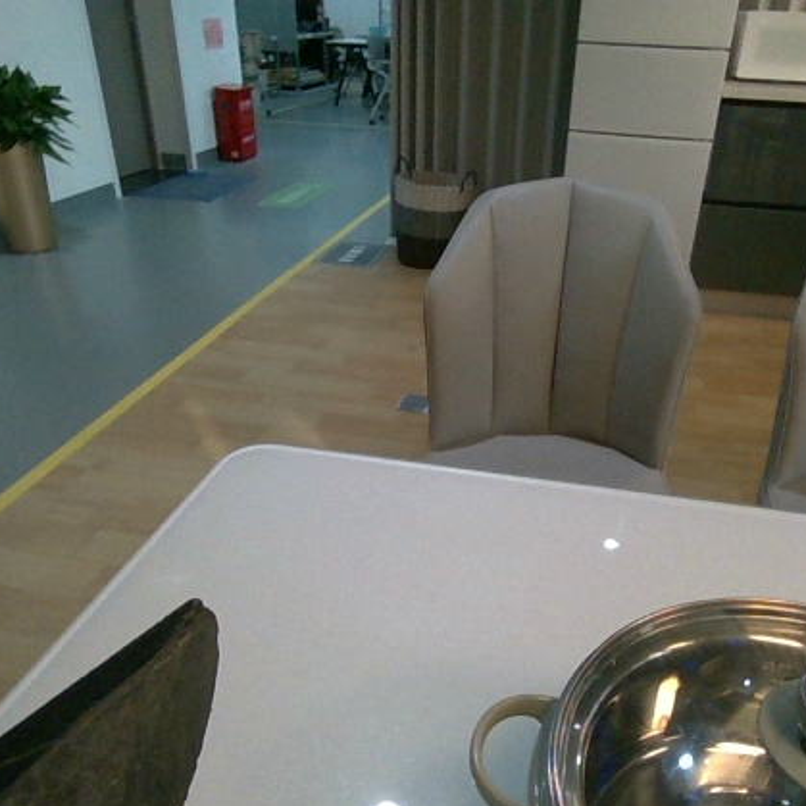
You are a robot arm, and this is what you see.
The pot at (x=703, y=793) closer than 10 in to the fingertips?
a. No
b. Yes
a

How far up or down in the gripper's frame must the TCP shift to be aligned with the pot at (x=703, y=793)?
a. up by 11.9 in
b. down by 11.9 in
b

